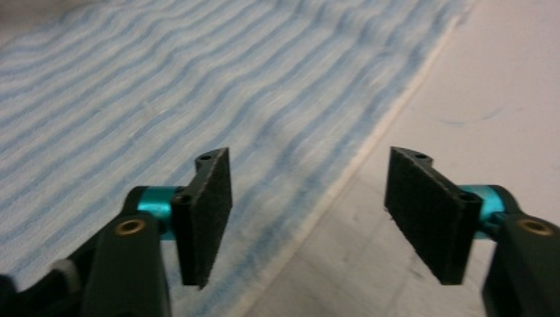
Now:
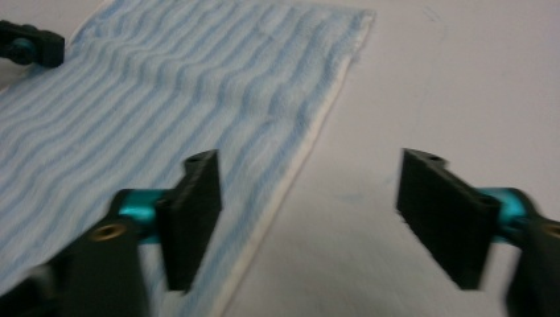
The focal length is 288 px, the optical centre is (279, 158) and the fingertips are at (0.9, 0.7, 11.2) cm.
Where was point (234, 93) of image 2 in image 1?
[354, 25]
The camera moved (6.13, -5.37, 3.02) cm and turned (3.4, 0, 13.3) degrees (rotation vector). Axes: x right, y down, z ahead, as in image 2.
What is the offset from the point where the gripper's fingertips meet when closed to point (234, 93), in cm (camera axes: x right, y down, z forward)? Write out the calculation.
Match in image 1: (354, 25)
Lens distortion: small
Corrected for the turn = (354, 25) rotated by (-3.4, 0, -13.3) degrees = (322, 32)
Shift in x = 322 − 234 = 88 px
Pixels from centre = 322 − 279 = 43 px
Depth = (focal length × move right − pixels from centre × move ahead) ÷ shift = (288 × 6.13 − 43 × 3.02) ÷ 88 = (1765.44 − 129.86) ÷ 88 = 1635.58 ÷ 88 = 18.6 cm
Right of the camera = (x − centre x) × depth ÷ focal length = (234 − 279) × 18.6 ÷ 288 = -2.9 cm
Down from the camera = (y − centre y) × depth ÷ focal length = (93 − 158) × 18.6 ÷ 288 = -4.2 cm
Offset = (right, down, depth) − fingertips = (-2.9, -4.2, 18.6) − (0.9, 0.7, 11.2) = (-3.8, -4.9, 7.4) cm
Between the fingers? no
